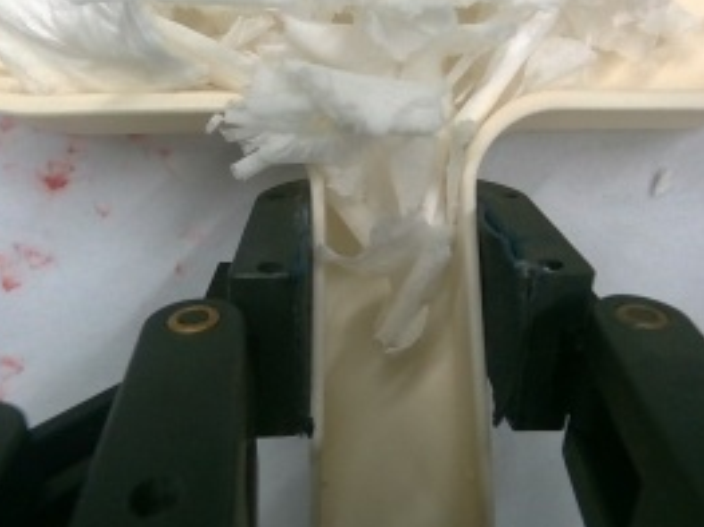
Depth reading at the dustpan handle at (397,415), in cm? No need to be exact. -> roughly 9 cm
Depth reading at the spot at (598,172), in cm? No need to be exact. -> roughly 11 cm
Depth reading at the spot at (560,333), in cm? No need to be exact. -> roughly 7 cm
